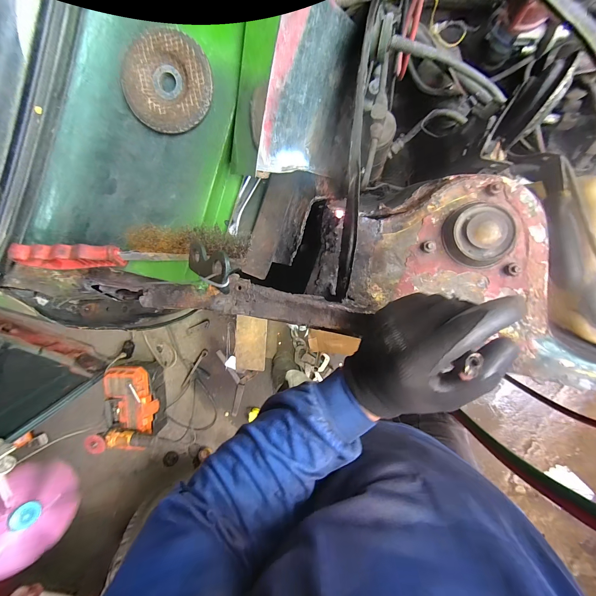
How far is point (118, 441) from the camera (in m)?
1.16
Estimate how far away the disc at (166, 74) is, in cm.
25.0
